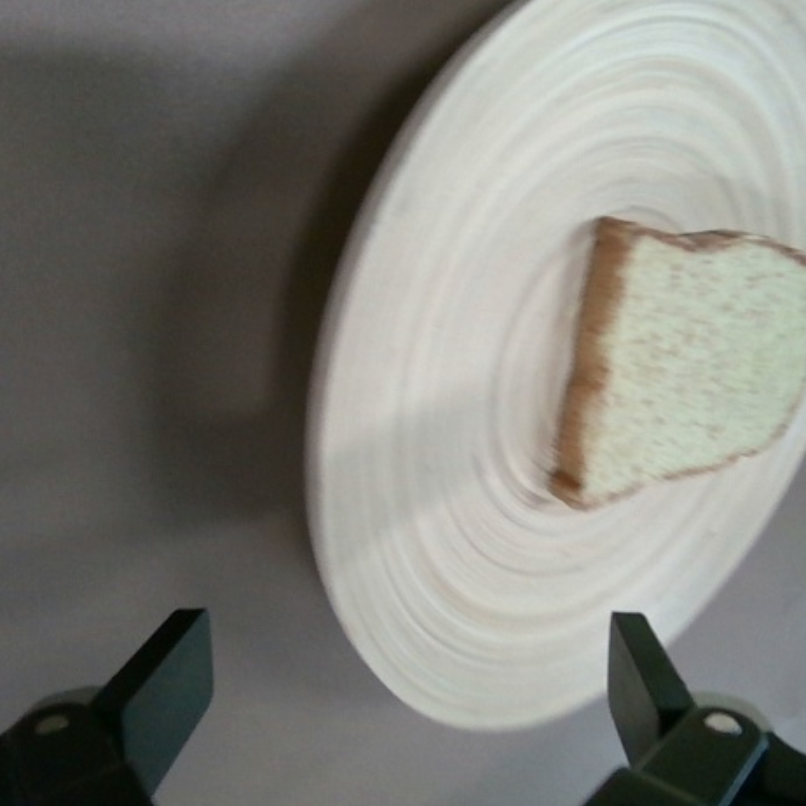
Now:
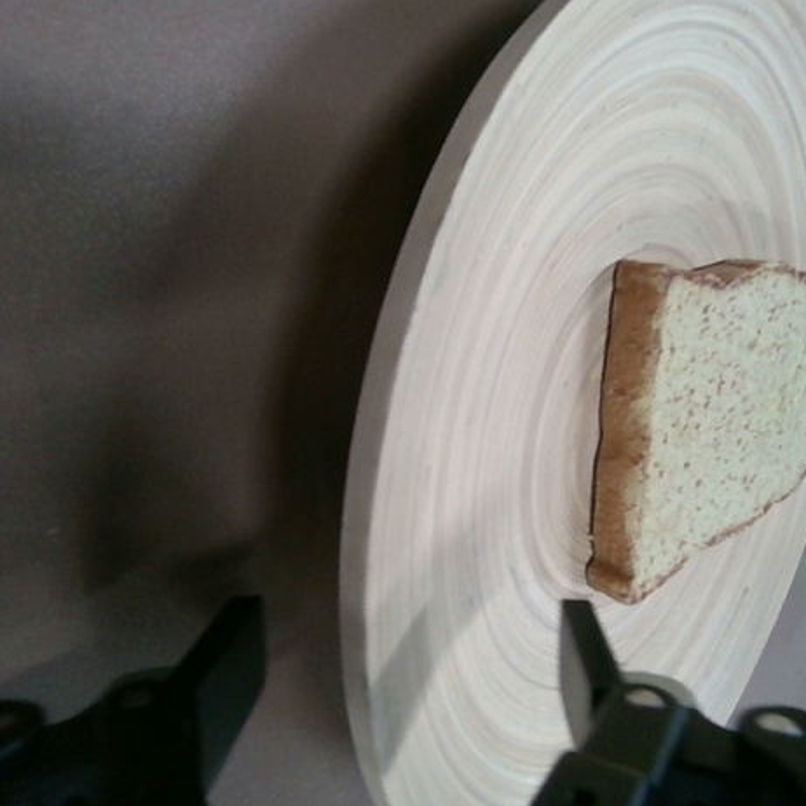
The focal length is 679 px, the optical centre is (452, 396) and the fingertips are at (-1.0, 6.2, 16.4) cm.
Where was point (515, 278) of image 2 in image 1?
[488, 216]
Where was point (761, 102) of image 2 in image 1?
[757, 89]
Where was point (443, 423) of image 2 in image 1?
[410, 319]
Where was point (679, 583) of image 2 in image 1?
[640, 511]
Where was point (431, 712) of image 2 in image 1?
[385, 554]
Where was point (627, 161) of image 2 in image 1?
[611, 131]
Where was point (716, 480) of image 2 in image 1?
[678, 422]
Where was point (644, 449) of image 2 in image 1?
[603, 379]
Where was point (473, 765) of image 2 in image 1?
[421, 602]
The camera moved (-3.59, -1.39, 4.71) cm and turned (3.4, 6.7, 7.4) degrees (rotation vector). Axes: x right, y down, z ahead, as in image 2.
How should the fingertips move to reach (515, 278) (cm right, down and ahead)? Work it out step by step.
Same point in image 1: (488, 216)
Lens distortion: small
Corrected for the turn = (488, 216) rotated by (-3.4, -6.7, -7.4) degrees = (388, 260)
Parallax in x = 388 - 515 = -127 px
Pixels from centre = 388 - 452 = -64 px
Depth = (focal length · move right - pixels from centre · move ahead) / parallax = (679 · (-3.59) - (-64) · 4.71) / (-127) = (-2437.61 - (-301.44)) / (-127) = -2136.17 / (-127) = 16.8 cm
Right of the camera = (x - centre x) · depth / focal length = (515 - 452) · 16.8 / 679 = 1.6 cm
Down from the camera = (y - centre y) · depth / focal length = (278 - 396) · 16.8 / 679 = -2.9 cm
From the fingertips = (right, down, depth) - fingertips = (1.6, -2.9, 16.8) - (-1.0, 6.2, 16.4) = (2.6, -9.1, 0.4) cm
Between the fingers? no
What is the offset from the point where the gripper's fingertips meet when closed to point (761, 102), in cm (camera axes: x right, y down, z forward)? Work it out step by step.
Same point in image 1: (757, 89)
Lens distortion: small
Corrected for the turn = (757, 89) rotated by (-3.4, -6.7, -7.4) degrees = (624, 118)
Parallax in x = 624 - 761 = -137 px
Pixels from centre = 624 - 452 = 172 px
Depth = (focal length · move right - pixels from centre · move ahead) / parallax = (679 · (-3.59) - 172 · 4.71) / (-137) = (-2437.61 - 810.12) / (-137) = -3247.73 / (-137) = 23.7 cm
Right of the camera ≈ 10.9 cm
Down from the camera ≈ -10.4 cm
From the fingertips = (right, down, depth) - fingertips = (10.9, -10.4, 23.7) - (-1.0, 6.2, 16.4) = (11.9, -16.6, 7.3) cm
Between the fingers? no
